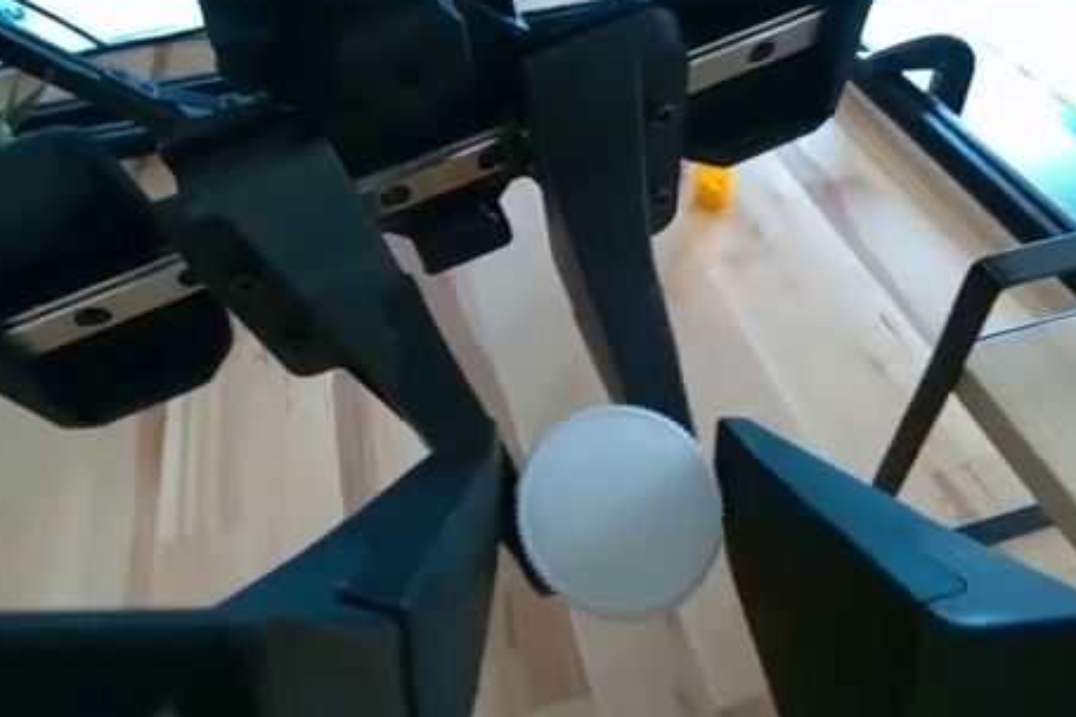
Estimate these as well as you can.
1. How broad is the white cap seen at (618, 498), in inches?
1.0 in
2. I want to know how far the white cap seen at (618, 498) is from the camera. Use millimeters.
96 mm
